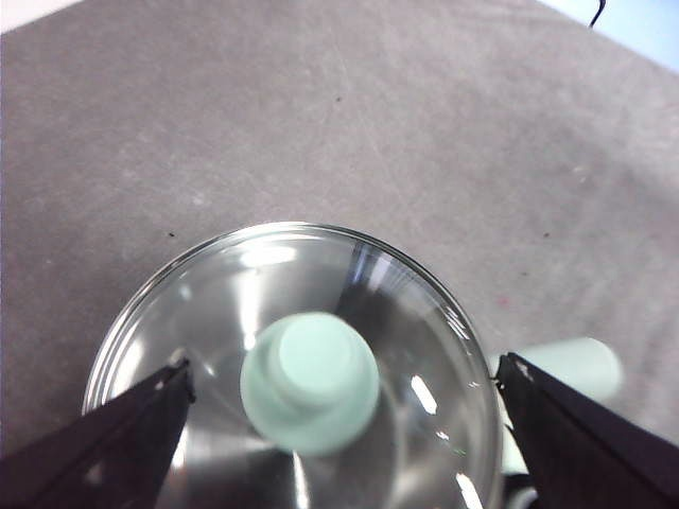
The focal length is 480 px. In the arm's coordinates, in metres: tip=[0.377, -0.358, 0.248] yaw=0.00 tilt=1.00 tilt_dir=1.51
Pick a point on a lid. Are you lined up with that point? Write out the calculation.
Lid: at (292, 366)
Spot straight below the gripper: (337, 430)
Gap right in the picture ≈ -0.016 m
Gap up in the picture ≈ 0.014 m
Picture right, in the arm's axes = (cos(yaw), sin(yaw)) = (cos(0.00), sin(0.00)) = (1.000, 0.000)
Picture up, in the arm's axes = (-sin(yaw), cos(yaw)) = (0.000, 1.000)
Move = gap right × picture right + gap up × picture up = -0.016 × (1.000, 0.000) + 0.014 × (0.000, 1.000) = (-0.016, 0.014) m
Goal = tip + move = (0.377, -0.358) + (-0.016, 0.014) = (0.361, -0.344) m
Length of the move = √((-0.016)² + 0.014²) = 0.021 m
Lined up (within 0.02 m)? 0.021 ≥ 0.02, so no
